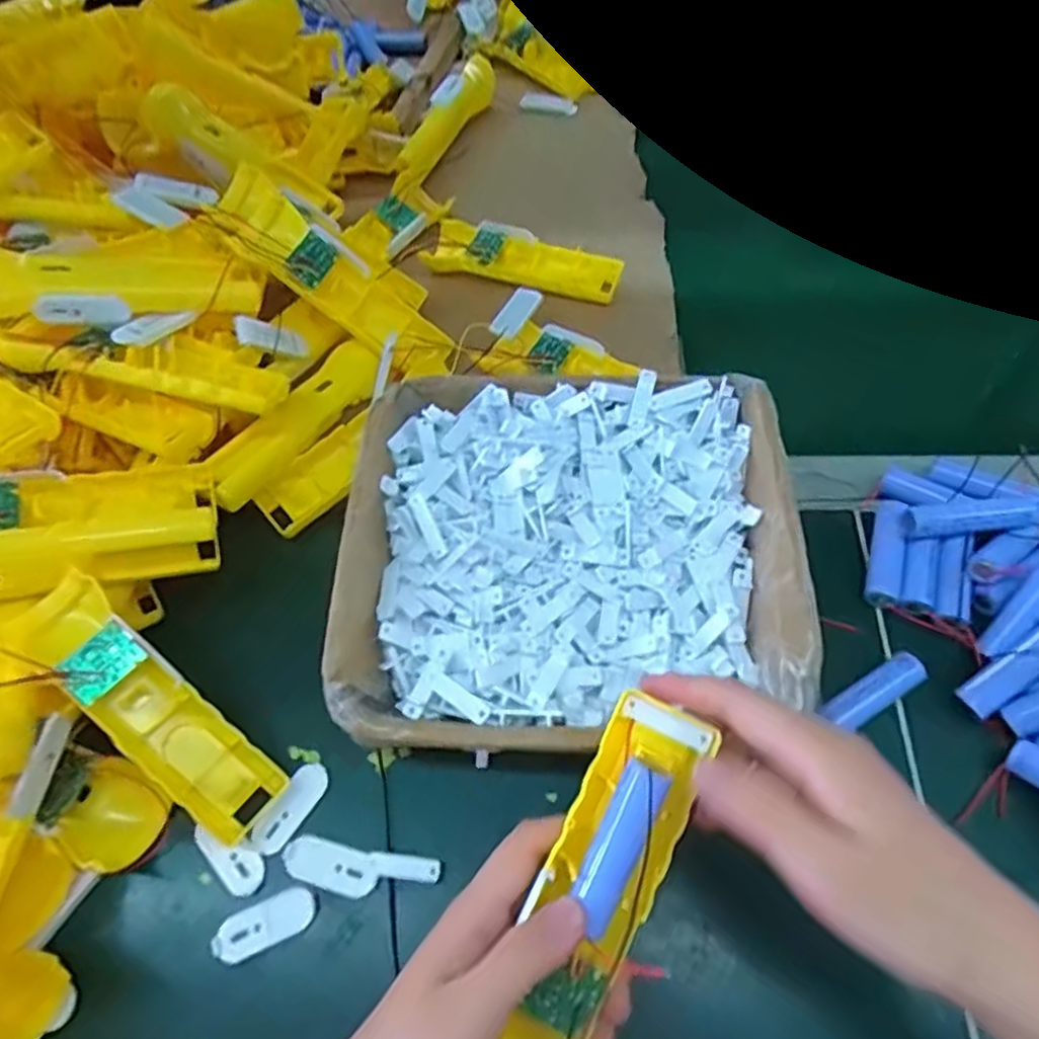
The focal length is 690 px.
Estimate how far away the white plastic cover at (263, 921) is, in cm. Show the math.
Opposite edges: (211, 951), (315, 899)
Physical size ≈ 5.8 cm
Size in the image = sqrt((315 - 211)^2 + (951 - 899)^2) = 116 px
Depth = focal length * physical size / size in the image = 690 * 5.8 / 116 = 34.5 cm
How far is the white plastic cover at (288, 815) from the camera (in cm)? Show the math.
Opposite edges: (323, 765), (256, 851)
Physical size ≈ 5.8 cm
Size in the image = sqrt((323 - 256)^2 + (851 - 765)^2) = 109 px
Depth = focal length * physical size / size in the image = 690 * 5.8 / 109 = 36.7 cm
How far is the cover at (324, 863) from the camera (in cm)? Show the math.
Opposite edges: (283, 851), (377, 882)
Physical size ≈ 5.1 cm
Size in the image = sqrt((377 - 283)^2 + (882 - 851)^2) = 99 px
Depth = focal length * physical size / size in the image = 690 * 5.1 / 99 = 35.5 cm
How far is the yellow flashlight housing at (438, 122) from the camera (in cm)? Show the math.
Opposite edges: (494, 70), (393, 186)
Physical size ≈ 14.3 cm
Size in the image = sqrt((494 - 393)^2 + (186 - 70)^2) = 154 px
Depth = focal length * physical size / size in the image = 690 * 14.3 / 154 = 64.1 cm
